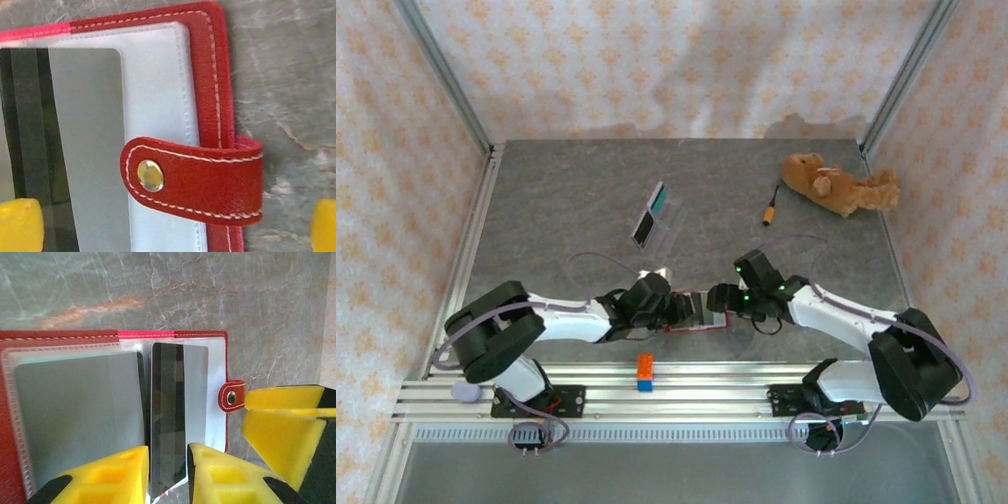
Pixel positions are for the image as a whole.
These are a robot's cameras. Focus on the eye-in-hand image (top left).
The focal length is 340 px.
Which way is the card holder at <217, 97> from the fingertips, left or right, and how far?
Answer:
right: 12 millimeters
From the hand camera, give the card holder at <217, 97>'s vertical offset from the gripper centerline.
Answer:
up: 24 millimeters
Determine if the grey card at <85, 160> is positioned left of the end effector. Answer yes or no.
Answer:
yes
